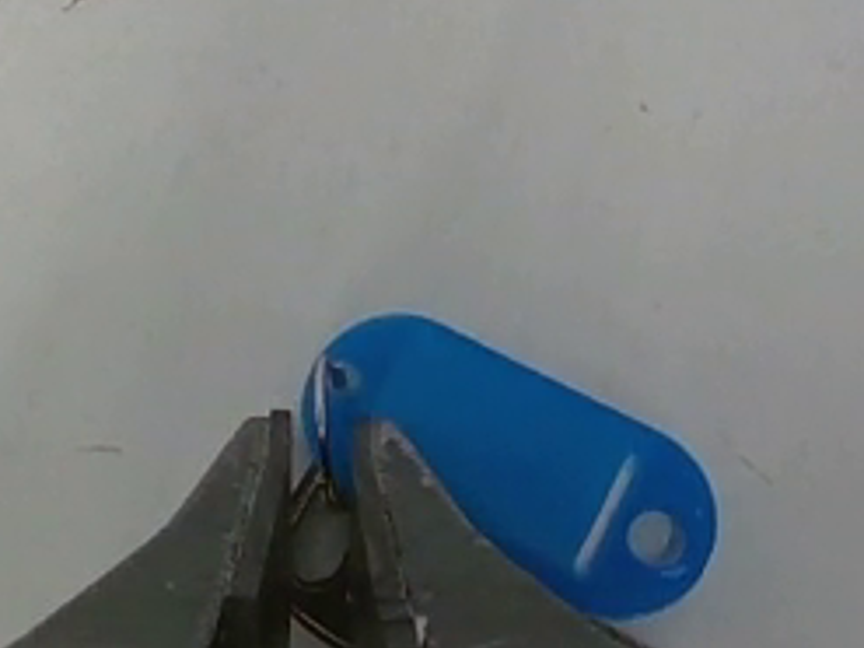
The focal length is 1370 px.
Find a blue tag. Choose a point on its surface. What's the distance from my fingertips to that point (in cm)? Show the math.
Where the fingertips would meet: at (316, 455), depth ~ 14.9 cm
Blue tag: at (585, 499), depth ~ 14.7 cm
Ahead = object depth - fingertip depth = 14.7 - 14.9 = -0.2 cm
Right of the fingertips ~ 2.9 cm
Down from the fingertips ~ 0.4 cm
Distance = sqrt(ahead**2 + right**2 + down**2) = sqrt((-0.2)**2 + 2.9**2 + 0.4**2) = 2.9 cm
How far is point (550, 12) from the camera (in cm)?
17.7
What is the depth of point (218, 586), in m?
0.098
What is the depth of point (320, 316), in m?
0.166
